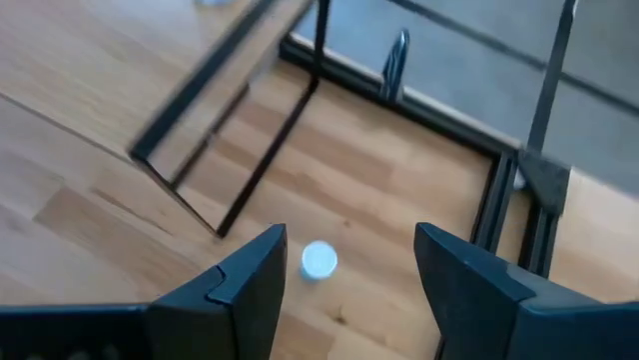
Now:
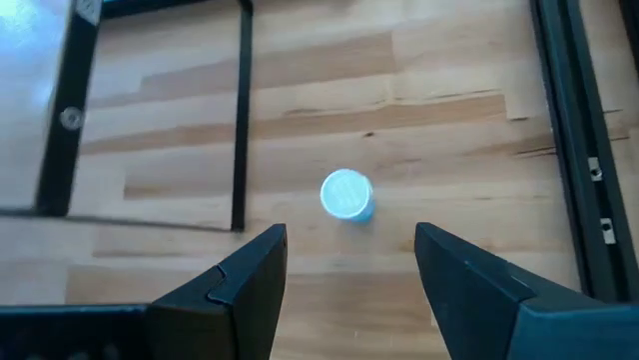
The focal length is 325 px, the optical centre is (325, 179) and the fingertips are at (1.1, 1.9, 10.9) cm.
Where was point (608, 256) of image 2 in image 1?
out of view
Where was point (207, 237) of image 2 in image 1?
[193, 227]
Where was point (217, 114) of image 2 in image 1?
[251, 144]
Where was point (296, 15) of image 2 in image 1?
[341, 112]
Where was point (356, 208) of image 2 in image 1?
[322, 273]
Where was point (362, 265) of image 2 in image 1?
[295, 311]
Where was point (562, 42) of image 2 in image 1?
[488, 227]
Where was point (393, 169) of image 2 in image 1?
[349, 255]
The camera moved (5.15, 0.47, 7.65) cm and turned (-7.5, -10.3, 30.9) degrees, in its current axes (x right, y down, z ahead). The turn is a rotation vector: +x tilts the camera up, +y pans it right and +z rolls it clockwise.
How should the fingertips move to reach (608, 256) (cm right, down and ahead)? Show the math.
In image 1: out of view, so can't triangulate
Depth by eye ≈ 18.1 cm
Right of the camera ≈ 16.0 cm
Down from the camera ≈ 4.3 cm
Offset = (right, down, depth) - fingertips = (16.0, 4.3, 18.1) - (1.1, 1.9, 10.9) = (14.9, 2.4, 7.2) cm
Between the fingers? no
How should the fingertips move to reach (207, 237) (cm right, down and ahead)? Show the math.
In image 1: (193, 227)
Lens distortion: small
Corrected for the turn = (193, 227) rotated by (7.5, 10.3, -30.9) degrees = (286, 227)
Shift in x = 286 - 207 = 79 px
Pixels from centre = 286 - 325 = -39 px
Depth = (focal length × move right - pixels from centre × move ahead) / shift = (325 × 5.15 - (-39) × 7.65) / 79 = (1673.75 - (-298.35)) / 79 = 1972.1 / 79 = 25.0 cm
Right of the camera = (x - centre x) × depth / focal length = (207 - 325) × 25.0 / 325 = -9.1 cm
Down from the camera = (y - centre y) × depth / focal length = (237 - 179) × 25.0 / 325 = 4.5 cm
Offset = (right, down, depth) - fingertips = (-9.1, 4.5, 25.0) - (1.1, 1.9, 10.9) = (-10.2, 2.6, 14.1) cm
Between the fingers? no
